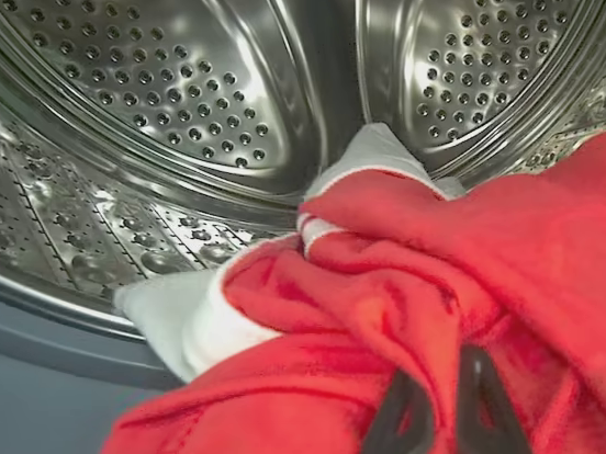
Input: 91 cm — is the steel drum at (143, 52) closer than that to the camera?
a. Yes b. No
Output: a. Yes
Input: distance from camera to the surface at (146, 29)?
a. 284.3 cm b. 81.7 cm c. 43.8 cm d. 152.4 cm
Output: c. 43.8 cm
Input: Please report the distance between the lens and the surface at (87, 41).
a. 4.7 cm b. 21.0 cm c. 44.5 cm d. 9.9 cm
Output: c. 44.5 cm
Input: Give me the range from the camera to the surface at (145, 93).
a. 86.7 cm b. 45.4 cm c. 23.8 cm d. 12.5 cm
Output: b. 45.4 cm
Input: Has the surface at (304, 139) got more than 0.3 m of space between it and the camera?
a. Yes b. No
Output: a. Yes
